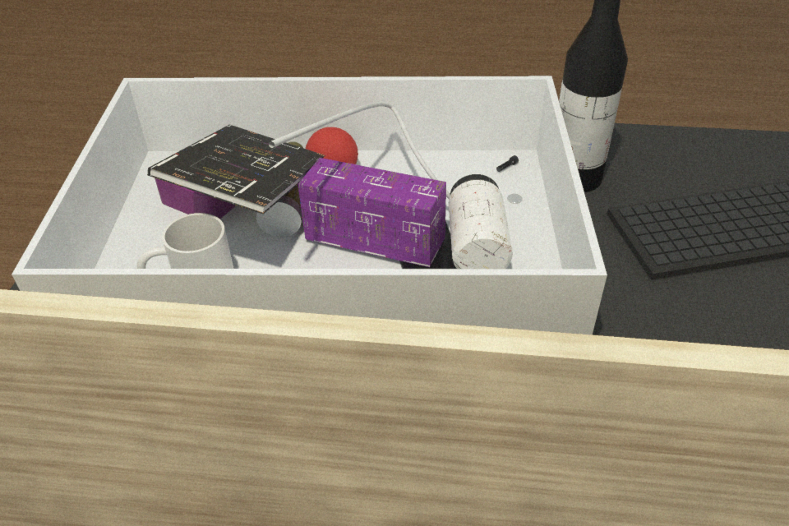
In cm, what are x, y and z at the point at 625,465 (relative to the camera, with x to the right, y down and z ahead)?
(15.9, 13.9, 51.1)

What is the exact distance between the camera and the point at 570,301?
2.514 ft

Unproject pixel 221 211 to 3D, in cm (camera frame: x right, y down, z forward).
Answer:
(-23.2, -6.9, 99.5)

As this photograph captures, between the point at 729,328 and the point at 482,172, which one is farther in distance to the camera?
the point at 482,172

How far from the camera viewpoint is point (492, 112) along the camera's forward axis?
3.491ft

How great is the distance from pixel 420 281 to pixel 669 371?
1.121ft

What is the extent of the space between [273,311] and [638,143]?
812 millimetres

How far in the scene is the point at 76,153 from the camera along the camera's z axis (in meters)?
2.521

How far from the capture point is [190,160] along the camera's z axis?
861mm

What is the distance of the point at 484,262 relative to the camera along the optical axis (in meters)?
0.854

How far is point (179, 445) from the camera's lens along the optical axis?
563 mm

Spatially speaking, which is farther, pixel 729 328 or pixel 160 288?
pixel 729 328

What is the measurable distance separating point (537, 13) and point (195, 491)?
3.053 meters

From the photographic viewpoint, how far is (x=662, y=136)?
1.135 m

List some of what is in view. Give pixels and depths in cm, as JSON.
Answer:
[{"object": "box", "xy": [374, 210], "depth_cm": 88.2}, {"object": "jar", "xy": [478, 224], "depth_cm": 84.4}]

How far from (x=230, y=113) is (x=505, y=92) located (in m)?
0.393

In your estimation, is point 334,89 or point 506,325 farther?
point 334,89

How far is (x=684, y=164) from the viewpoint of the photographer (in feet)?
3.540
